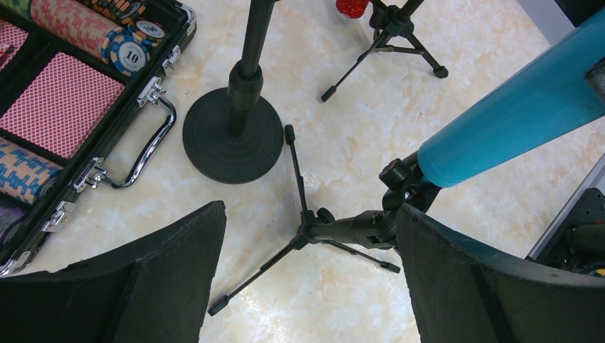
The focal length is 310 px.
[INFO] the black case at [83, 174] left or right of hand: left
[INFO] the tall round-based stand at [232, 125] forward separation from the jaw tips along the tool axis (cm): 15
[INFO] the small black tripod stand at [392, 24] left or right of hand: right
[INFO] lateral correction for the tall round-based stand at [232, 125]: left
